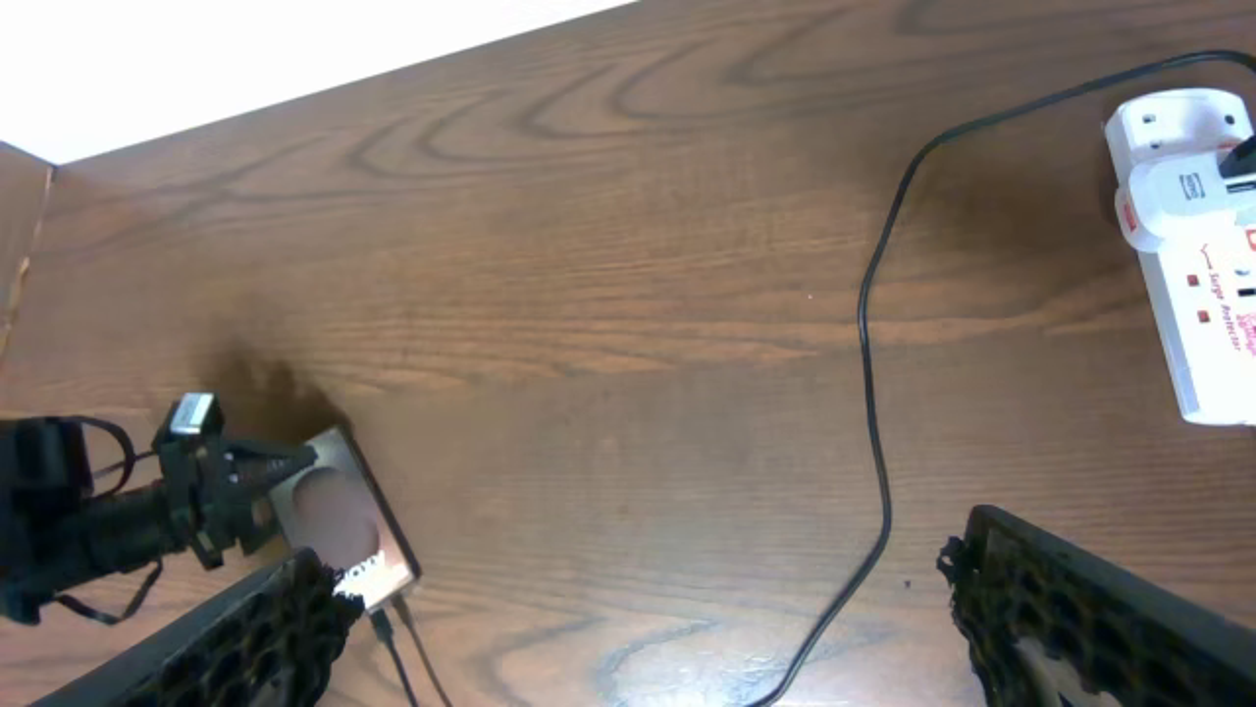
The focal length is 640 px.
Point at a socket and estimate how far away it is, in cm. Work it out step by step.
Location: (1194, 264)
Opposite edges: (1180, 89), (1180, 413)
Span in the image = 413 - 89 = 324 px
Actual span ≈ 20.0 cm
Depth = focal length × actual span / span in the image = 640 × 20.0 / 324 = 39.5 cm
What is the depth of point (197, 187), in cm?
73.7
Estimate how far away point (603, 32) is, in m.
0.59
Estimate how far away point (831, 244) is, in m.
0.47
